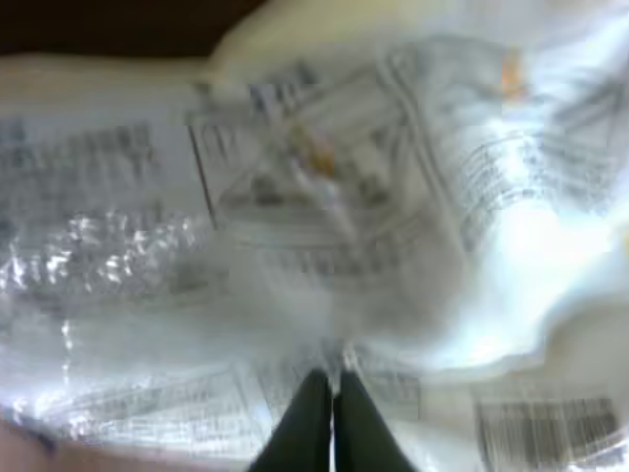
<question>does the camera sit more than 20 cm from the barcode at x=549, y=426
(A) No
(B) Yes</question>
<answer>(A) No</answer>
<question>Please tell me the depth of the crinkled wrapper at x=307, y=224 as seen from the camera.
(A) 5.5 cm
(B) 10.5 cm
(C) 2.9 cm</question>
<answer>(B) 10.5 cm</answer>
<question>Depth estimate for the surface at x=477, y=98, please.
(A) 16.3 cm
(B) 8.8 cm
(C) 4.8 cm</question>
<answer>(B) 8.8 cm</answer>
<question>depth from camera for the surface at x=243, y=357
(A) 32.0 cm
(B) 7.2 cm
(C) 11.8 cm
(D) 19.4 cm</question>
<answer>(C) 11.8 cm</answer>
